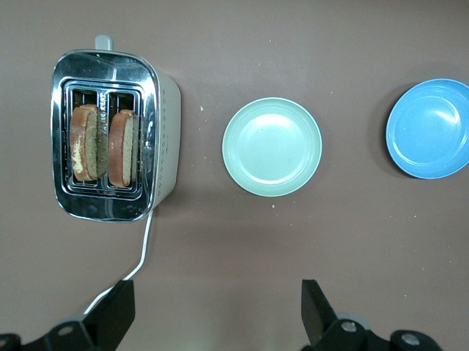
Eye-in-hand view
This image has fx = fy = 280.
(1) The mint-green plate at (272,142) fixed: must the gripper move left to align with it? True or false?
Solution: False
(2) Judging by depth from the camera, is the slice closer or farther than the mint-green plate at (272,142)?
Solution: closer
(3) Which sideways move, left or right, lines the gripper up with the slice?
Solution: left
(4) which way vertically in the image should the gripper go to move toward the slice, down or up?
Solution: up
